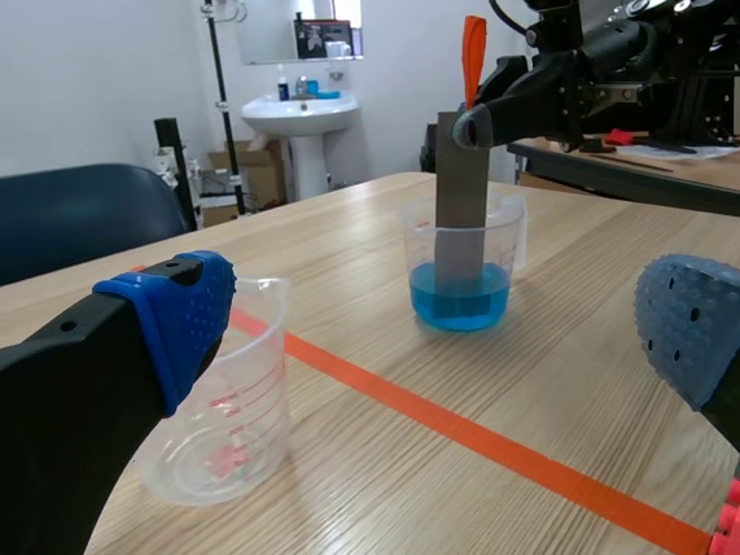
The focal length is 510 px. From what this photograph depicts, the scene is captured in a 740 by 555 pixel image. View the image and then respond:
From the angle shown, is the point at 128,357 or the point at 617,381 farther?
the point at 617,381

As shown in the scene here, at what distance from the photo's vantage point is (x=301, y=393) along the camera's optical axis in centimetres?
32.0

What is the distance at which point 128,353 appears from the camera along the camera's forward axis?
84mm

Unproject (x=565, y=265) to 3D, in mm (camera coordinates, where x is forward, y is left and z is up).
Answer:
(495, -193, 12)

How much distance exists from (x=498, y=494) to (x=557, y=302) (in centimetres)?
22.3

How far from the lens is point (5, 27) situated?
1.802m

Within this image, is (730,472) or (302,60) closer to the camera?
(730,472)

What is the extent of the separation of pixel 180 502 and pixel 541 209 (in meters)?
0.576

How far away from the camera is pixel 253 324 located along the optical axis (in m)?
0.266

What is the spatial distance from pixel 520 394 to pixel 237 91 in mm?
2531

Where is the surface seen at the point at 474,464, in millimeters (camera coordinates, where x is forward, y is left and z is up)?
(255, -53, -95)

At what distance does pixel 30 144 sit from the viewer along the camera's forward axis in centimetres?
192.3

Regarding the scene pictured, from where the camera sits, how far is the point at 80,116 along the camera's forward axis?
2.023 metres

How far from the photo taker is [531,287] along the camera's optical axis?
454 millimetres

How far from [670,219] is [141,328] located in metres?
0.674

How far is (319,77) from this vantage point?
2.620 metres

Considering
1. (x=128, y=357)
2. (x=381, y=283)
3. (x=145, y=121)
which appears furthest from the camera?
(x=145, y=121)

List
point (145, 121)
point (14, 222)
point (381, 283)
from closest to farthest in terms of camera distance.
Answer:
point (381, 283), point (14, 222), point (145, 121)

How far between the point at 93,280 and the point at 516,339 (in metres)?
0.410

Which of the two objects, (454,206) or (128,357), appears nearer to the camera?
(128,357)

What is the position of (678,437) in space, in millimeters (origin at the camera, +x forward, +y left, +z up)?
(265, -165, -86)

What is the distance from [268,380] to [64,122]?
2.184m

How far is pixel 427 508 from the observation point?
231 millimetres
